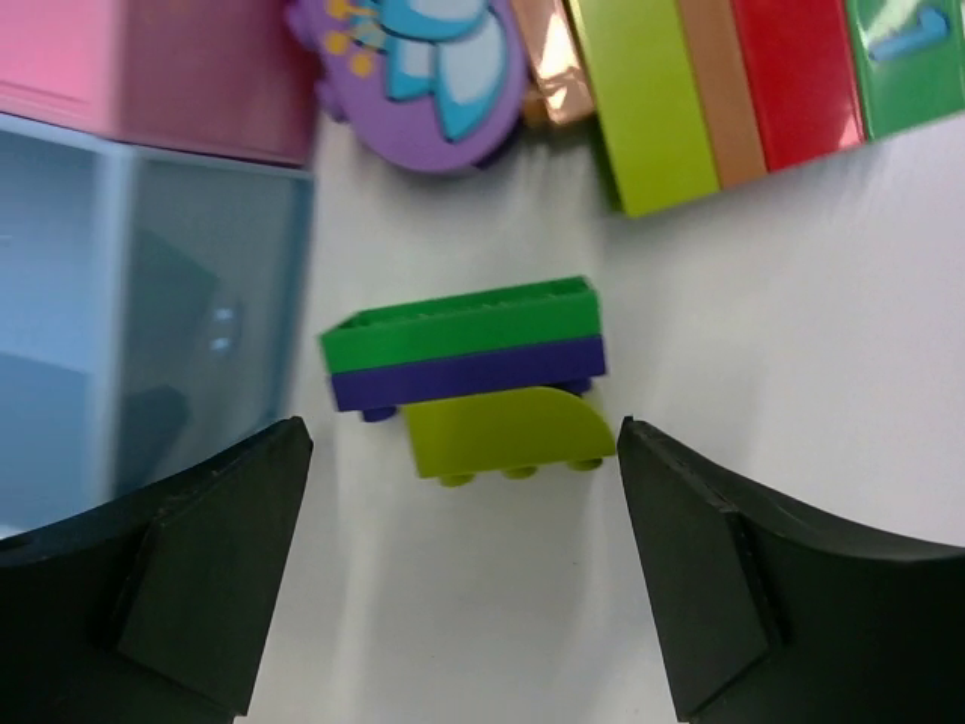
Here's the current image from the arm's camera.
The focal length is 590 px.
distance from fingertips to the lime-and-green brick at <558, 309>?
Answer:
1.8 inches
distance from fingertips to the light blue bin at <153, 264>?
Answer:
3.1 inches
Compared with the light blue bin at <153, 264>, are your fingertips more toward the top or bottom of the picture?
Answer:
bottom
